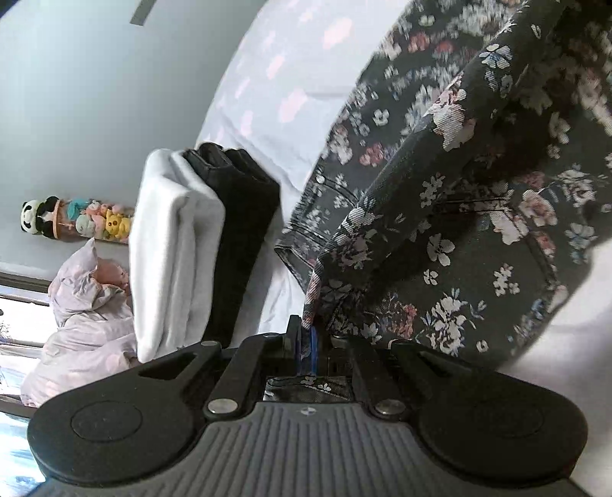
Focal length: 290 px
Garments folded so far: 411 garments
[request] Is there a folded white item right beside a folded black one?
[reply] Yes, they're side by side.
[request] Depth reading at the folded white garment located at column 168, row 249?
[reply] about 28.9 centimeters
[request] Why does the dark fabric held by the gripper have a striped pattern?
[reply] The dark fabric isn't striped; it has a floral pattern.
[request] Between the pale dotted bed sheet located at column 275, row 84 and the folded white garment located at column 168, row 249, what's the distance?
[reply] about 31.6 centimeters
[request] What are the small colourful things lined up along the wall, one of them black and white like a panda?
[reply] Stuffed toys
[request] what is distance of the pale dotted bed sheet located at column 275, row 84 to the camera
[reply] about 40.3 centimeters
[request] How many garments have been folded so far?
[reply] So far, 411 garments have been folded.
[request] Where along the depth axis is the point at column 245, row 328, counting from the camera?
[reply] about 38.5 centimeters
